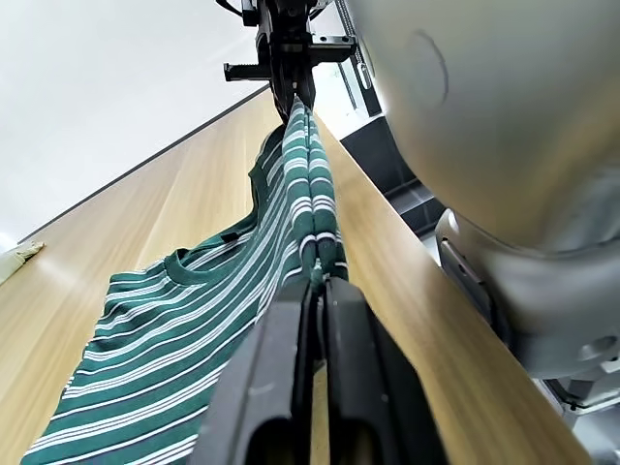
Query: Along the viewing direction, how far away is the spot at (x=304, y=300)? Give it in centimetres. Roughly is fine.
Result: approximately 8 cm
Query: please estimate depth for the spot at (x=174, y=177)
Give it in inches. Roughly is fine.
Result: approximately 23 in
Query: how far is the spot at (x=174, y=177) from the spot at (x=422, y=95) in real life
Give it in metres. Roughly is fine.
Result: approximately 0.58 m
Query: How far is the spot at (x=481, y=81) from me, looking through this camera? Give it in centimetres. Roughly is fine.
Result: approximately 10 cm
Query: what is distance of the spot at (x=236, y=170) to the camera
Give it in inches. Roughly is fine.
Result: approximately 18 in
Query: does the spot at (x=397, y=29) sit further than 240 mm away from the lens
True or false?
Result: false
